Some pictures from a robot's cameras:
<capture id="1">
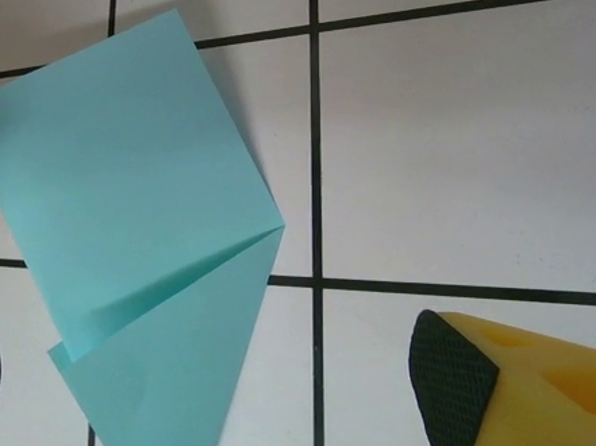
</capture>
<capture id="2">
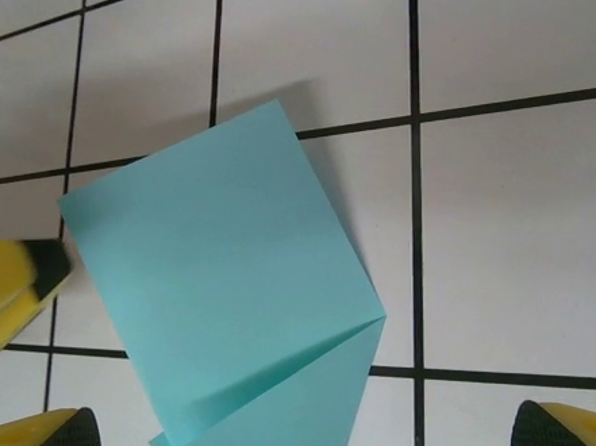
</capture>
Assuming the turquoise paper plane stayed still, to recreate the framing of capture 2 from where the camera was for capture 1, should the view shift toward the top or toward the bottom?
toward the top
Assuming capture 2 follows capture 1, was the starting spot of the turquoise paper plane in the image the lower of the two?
no
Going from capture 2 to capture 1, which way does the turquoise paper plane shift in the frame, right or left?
left
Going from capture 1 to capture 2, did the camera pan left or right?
left
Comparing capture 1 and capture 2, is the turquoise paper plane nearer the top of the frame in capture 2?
no
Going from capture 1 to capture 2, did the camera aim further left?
yes
